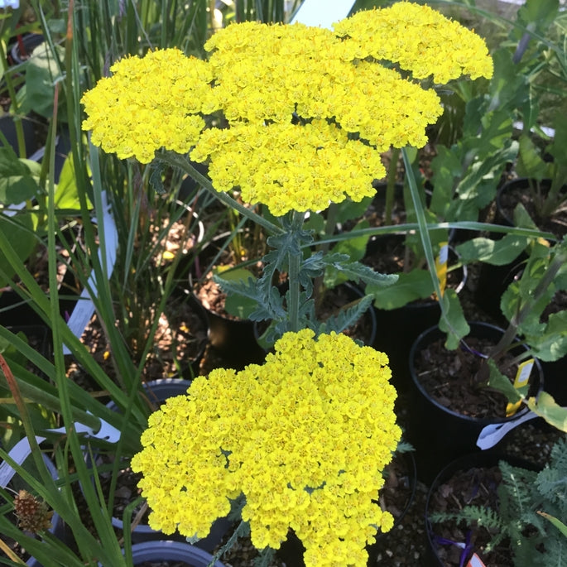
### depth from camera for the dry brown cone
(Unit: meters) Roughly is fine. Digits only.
0.38

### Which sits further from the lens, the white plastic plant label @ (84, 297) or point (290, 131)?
white plastic plant label @ (84, 297)

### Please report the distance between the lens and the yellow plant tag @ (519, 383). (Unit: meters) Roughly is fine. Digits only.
0.54

